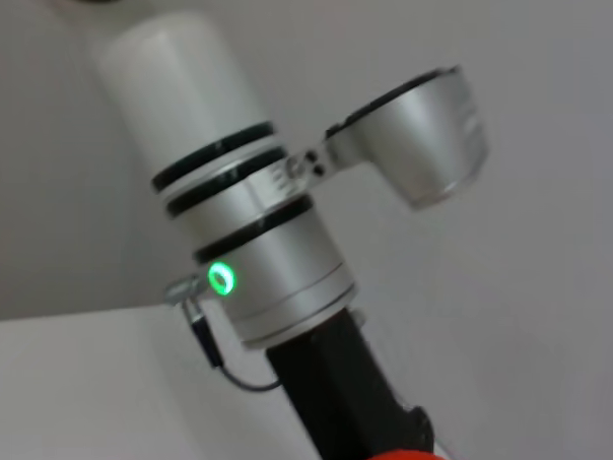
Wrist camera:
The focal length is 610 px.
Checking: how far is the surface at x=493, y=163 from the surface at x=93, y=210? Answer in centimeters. Estimated: 78.4 cm.
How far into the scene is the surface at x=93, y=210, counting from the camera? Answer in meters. 1.076 m.
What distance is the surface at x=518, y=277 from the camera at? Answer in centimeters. Close to 48.6 cm.
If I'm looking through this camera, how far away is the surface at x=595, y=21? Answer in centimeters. Its depth is about 40.5 cm.
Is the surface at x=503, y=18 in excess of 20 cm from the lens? yes
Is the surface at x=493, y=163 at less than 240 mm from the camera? no
